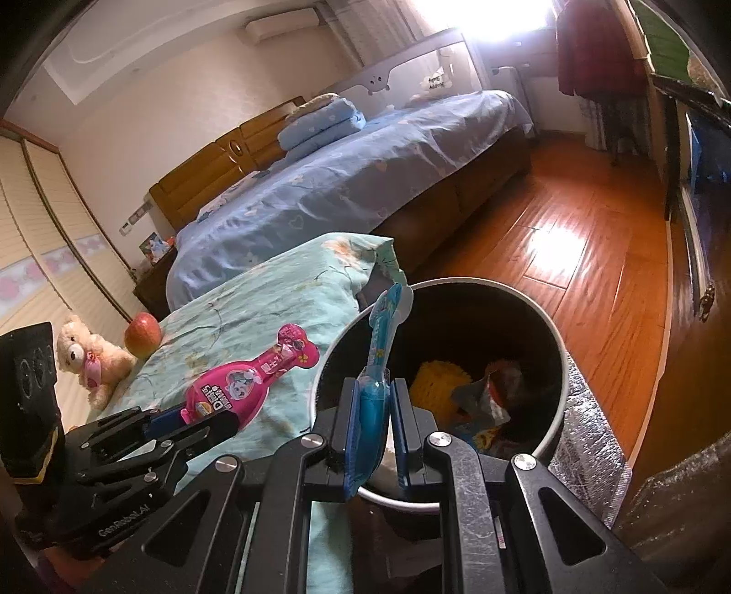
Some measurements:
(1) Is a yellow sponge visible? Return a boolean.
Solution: True
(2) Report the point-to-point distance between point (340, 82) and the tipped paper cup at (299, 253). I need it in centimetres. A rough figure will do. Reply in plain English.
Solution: I can't find the tipped paper cup in this picture.
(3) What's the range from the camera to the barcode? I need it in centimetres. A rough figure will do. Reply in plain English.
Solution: I don't see the barcode anywhere in the frame.
